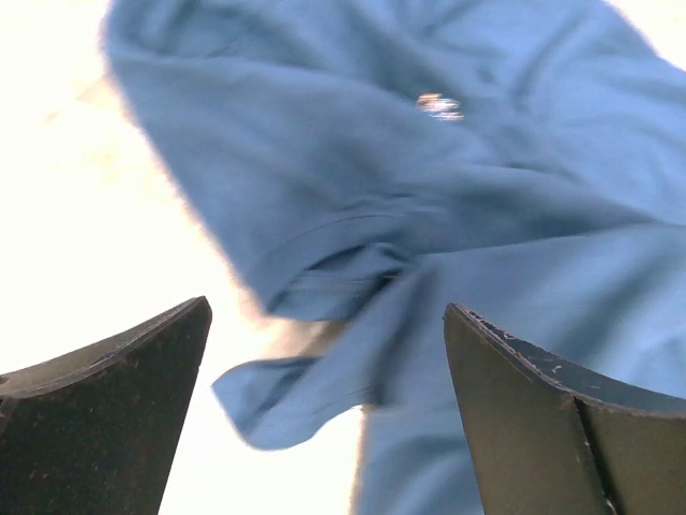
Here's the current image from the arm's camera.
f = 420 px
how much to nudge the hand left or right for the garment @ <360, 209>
16 millimeters right
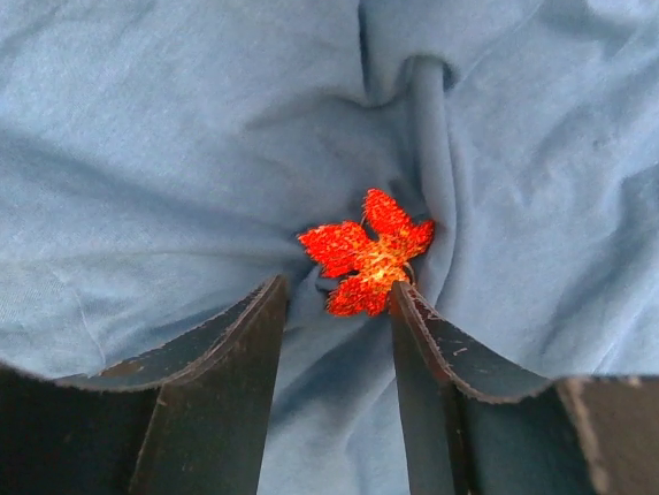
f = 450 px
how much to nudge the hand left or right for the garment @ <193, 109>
45 millimeters left
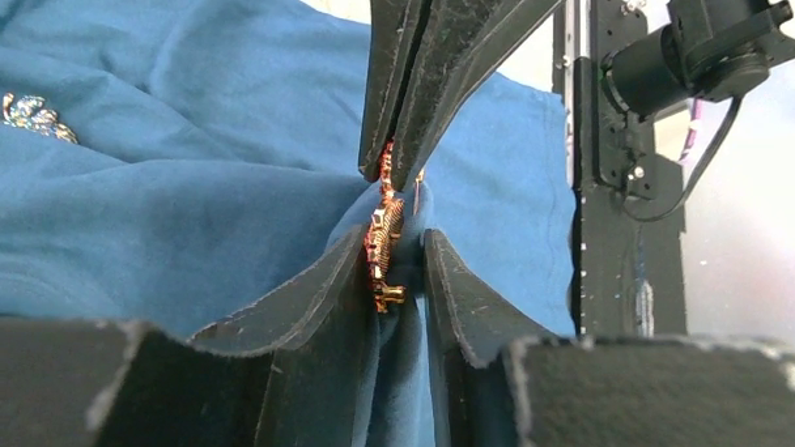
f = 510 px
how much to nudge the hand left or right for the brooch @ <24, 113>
167 millimeters left
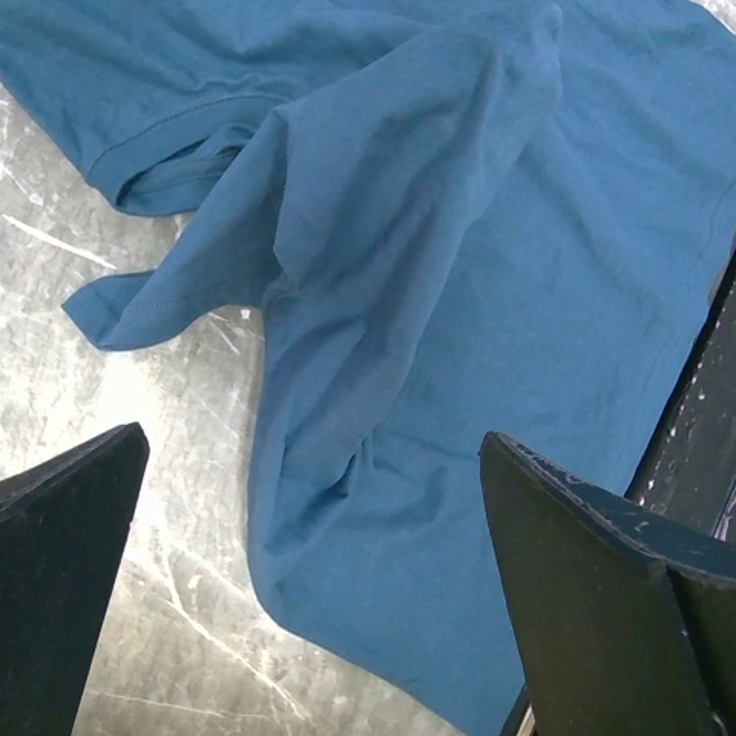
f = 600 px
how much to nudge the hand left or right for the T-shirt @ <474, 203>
63 millimeters right
